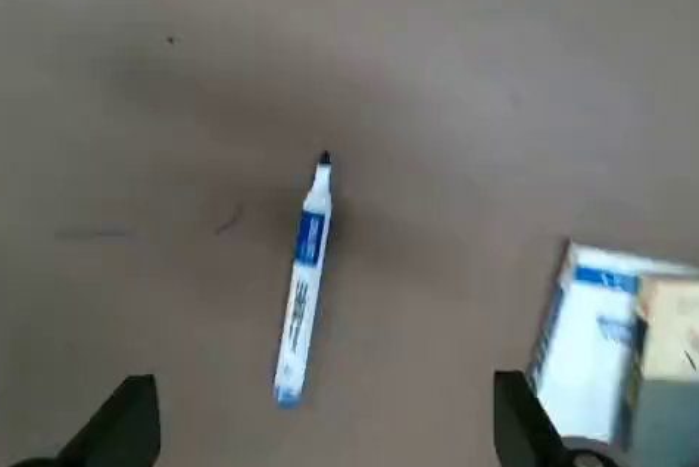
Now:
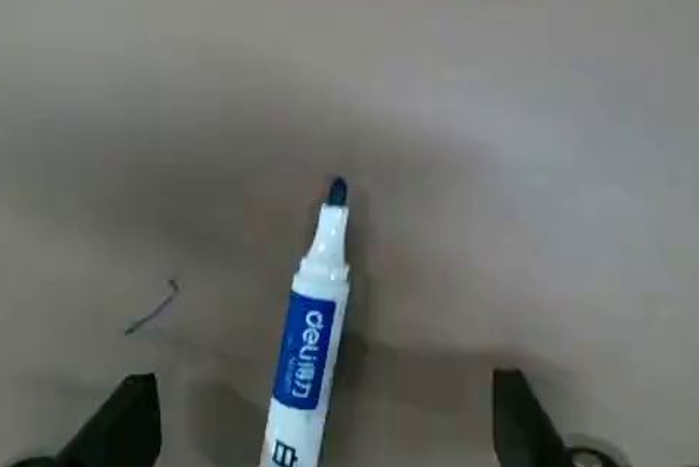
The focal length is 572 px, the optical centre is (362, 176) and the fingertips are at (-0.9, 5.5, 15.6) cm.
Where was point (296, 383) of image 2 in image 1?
[306, 254]
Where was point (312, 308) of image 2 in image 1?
[313, 218]
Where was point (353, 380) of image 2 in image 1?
[339, 237]
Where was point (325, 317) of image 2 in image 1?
[320, 222]
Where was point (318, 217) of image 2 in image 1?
[315, 171]
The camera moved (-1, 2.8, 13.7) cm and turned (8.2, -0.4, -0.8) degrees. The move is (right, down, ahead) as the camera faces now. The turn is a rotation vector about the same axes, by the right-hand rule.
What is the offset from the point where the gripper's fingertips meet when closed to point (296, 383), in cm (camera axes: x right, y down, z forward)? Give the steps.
Same point in image 1: (306, 254)
Lens distortion: small
With the camera's turn undone = (306, 254) rotated by (-8.2, 0.4, 0.8) degrees = (307, 339)
Shift in y = 339 - 383 = -44 px
Pixels from centre = 339 - 176 = 163 px
Depth = (focal length * move down - pixels from centre * move ahead) / shift = (572 * 2.8 - 163 * 13.7) / (-44) = (1601.6 - 2233.1) / (-44) = -631.5 / (-44) = 14.4 cm
Right of the camera = (x - centre x) * depth / focal length = (296 - 362) * 14.4 / 572 = -1.7 cm
Down from the camera = (y - centre y) * depth / focal length = (383 - 176) * 14.4 / 572 = 5.2 cm
Offset = (right, down, depth) - fingertips = (-1.7, 5.2, 14.4) - (-0.9, 5.5, 15.6) = (-0.8, -0.3, -1.2) cm
Between the fingers? yes
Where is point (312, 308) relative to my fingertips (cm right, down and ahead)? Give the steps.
Same point in image 1: (313, 218)
Lens distortion: small
With the camera's turn undone = (313, 218) rotated by (-8.2, 0.4, 0.8) degrees = (315, 301)
Shift in y = 301 - 308 = -7 px, too small to triangulate
Depth: about 14.2 cm
Right of the camera = (x - centre x) * depth / focal length = (312 - 362) * 14.2 / 572 = -1.2 cm
Down from the camera = (y - centre y) * depth / focal length = (308 - 176) * 14.2 / 572 = 3.3 cm
Offset = (right, down, depth) - fingertips = (-1.2, 3.3, 14.2) - (-0.9, 5.5, 15.6) = (-0.3, -2.2, -1.4) cm
Between the fingers? no
